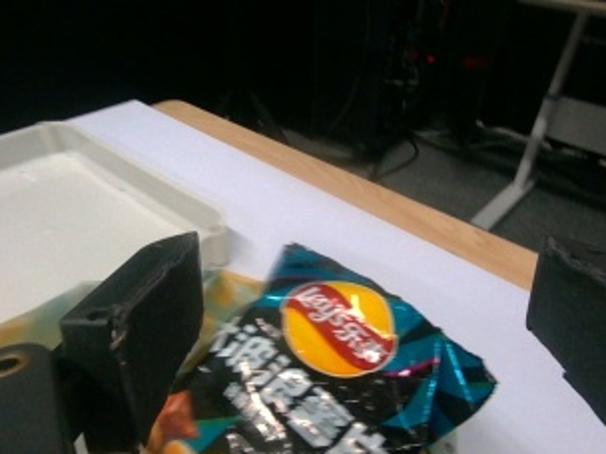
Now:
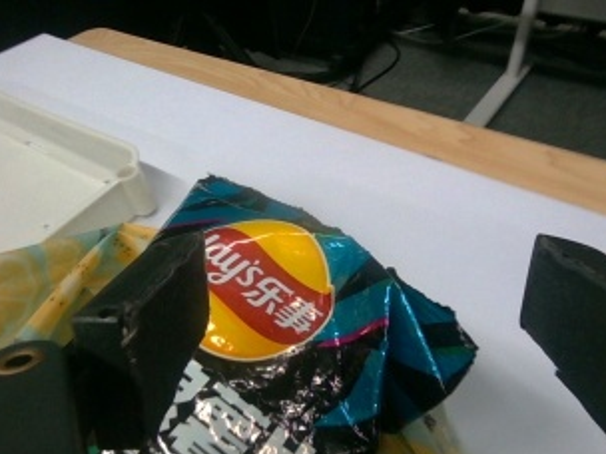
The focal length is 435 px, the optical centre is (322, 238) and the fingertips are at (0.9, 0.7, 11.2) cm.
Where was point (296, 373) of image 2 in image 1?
[368, 389]
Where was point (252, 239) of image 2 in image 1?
[341, 295]
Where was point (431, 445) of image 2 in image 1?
out of view
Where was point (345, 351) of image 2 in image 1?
[402, 379]
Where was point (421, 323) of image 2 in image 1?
[459, 365]
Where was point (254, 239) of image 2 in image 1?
[342, 295]
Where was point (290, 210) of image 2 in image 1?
[361, 278]
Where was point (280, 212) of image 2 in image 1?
[354, 278]
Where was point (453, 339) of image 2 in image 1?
[480, 376]
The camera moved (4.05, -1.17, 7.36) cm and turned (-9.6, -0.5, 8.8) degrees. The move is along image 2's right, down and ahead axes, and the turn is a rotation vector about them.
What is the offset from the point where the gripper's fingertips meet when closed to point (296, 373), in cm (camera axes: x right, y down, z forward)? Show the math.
Match in image 1: (368, 389)
Lens distortion: small
Corrected for the turn = (368, 389) rotated by (9.6, 0.5, -8.8) degrees = (386, 303)
Parallax in x = 386 - 296 = 90 px
Pixels from centre = 386 - 322 = 64 px
Depth = (focal length × move right - pixels from centre × move ahead) / parallax = (435 × 4.05 - 64 × 7.36) / 90 = (1761.75 - 471.04) / 90 = 1290.71 / 90 = 14.3 cm
Right of the camera = (x - centre x) × depth / focal length = (296 - 322) × 14.3 / 435 = -0.9 cm
Down from the camera = (y - centre y) × depth / focal length = (373 - 238) × 14.3 / 435 = 4.4 cm
From the fingertips = (right, down, depth) - fingertips = (-0.9, 4.4, 14.3) - (0.9, 0.7, 11.2) = (-1.8, 3.7, 3.1) cm
Would closing now pinch that exact spot? no
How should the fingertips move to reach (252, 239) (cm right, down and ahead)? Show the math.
Match in image 1: (341, 295)
Lens distortion: small
Corrected for the turn = (341, 295) rotated by (9.6, 0.5, -8.8) degrees = (348, 218)
Parallax in x = 348 - 252 = 96 px
Pixels from centre = 348 - 322 = 26 px
Depth = (focal length × move right - pixels from centre × move ahead) / parallax = (435 × 4.05 - 26 × 7.36) / 96 = (1761.75 - 191.36) / 96 = 1570.39 / 96 = 16.4 cm
Right of the camera = (x - centre x) × depth / focal length = (252 - 322) × 16.4 / 435 = -2.6 cm
Down from the camera = (y - centre y) × depth / focal length = (239 - 238) × 16.4 / 435 = 0.0 cm
From the fingertips = (right, down, depth) - fingertips = (-2.6, 0.0, 16.4) - (0.9, 0.7, 11.2) = (-3.5, -0.7, 5.2) cm
Would closing now pinch that exact spot? no
